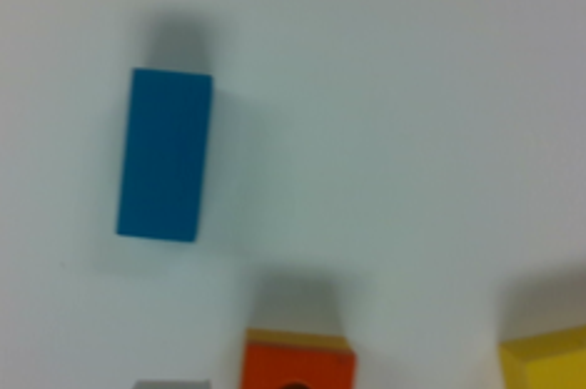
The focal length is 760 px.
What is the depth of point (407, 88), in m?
0.30
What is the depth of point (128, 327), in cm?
29.9
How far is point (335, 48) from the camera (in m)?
0.30
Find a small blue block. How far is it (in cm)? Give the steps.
Position in the image: (170, 103)
Edge pixels: (156, 238), (173, 72)
Apparent size = √((173 − 156)² + (238 − 72)²) = 167 px
Physical size ≈ 5.9 cm
Distance from the camera = focal length × physical size ÷ apparent size = 760 × 5.9 ÷ 167 = 26.9 cm
